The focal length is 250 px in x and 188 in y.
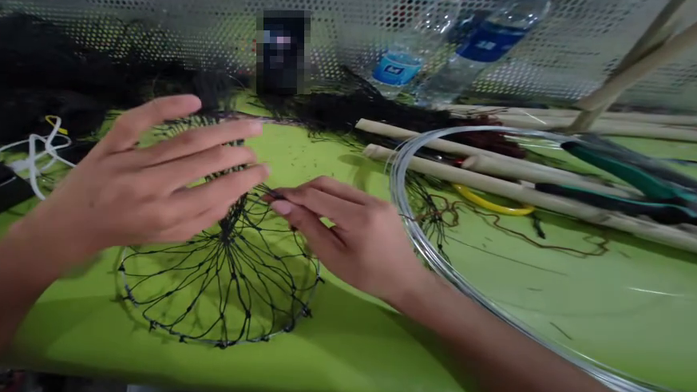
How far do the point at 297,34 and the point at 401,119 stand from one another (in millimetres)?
278

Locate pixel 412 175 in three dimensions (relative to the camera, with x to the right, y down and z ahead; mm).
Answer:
(81, -41, 446)

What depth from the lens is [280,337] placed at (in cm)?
22.0

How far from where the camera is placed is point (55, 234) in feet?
0.303

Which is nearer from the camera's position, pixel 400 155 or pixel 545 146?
pixel 400 155

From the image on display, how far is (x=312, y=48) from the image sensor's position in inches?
18.88

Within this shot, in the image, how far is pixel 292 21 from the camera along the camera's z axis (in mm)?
448

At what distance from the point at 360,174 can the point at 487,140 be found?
0.252 metres

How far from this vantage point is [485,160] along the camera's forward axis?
46.4 centimetres

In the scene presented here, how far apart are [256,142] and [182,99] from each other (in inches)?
11.96

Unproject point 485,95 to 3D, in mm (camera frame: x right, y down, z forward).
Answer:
(266, -292, 730)

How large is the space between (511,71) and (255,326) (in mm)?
988

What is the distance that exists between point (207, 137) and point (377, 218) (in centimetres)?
12.9

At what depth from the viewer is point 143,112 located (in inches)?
3.59

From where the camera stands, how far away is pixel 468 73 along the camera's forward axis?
55.6 cm

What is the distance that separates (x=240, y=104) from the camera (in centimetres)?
44.6

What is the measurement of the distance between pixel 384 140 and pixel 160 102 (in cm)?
41.5

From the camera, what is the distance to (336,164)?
1.352ft

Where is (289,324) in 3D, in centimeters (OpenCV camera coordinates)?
(-4.8, 14.5, 22.3)
